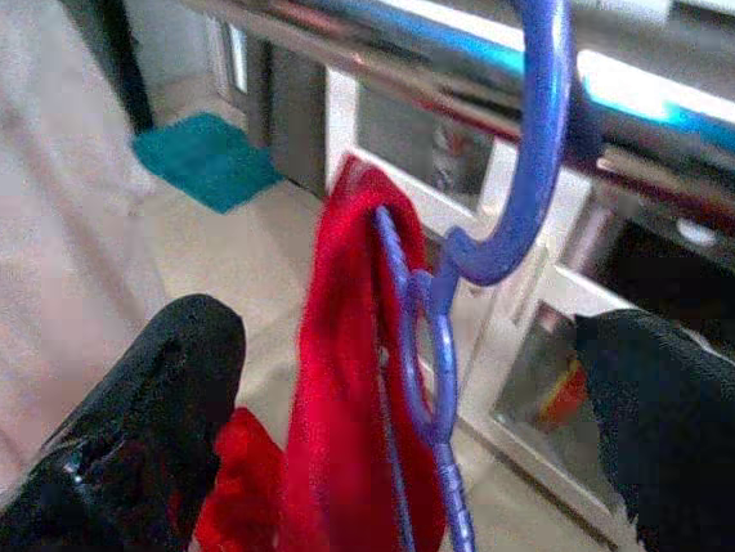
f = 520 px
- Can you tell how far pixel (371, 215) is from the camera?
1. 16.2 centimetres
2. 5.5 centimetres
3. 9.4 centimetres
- 1. 16.2 centimetres
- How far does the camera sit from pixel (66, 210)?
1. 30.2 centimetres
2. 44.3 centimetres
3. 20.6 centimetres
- 2. 44.3 centimetres
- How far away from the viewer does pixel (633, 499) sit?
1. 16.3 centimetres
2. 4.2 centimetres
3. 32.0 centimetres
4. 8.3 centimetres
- 4. 8.3 centimetres
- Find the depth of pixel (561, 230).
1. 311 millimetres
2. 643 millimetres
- 2. 643 millimetres
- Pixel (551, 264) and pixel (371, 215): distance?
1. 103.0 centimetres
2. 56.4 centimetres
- 2. 56.4 centimetres
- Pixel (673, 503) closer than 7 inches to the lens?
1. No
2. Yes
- 2. Yes
